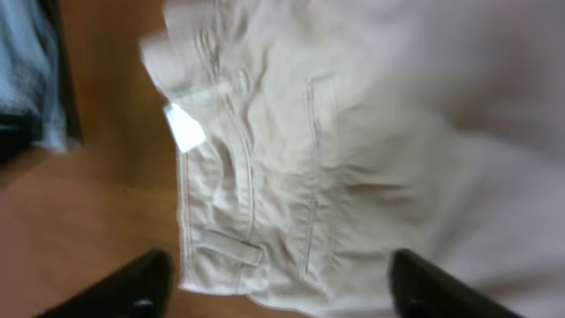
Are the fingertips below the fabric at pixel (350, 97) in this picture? yes
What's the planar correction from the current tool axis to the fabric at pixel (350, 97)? right by 1.9 inches / up by 1.1 inches
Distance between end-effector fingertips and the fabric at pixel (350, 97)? 5.3 inches
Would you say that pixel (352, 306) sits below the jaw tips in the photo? yes
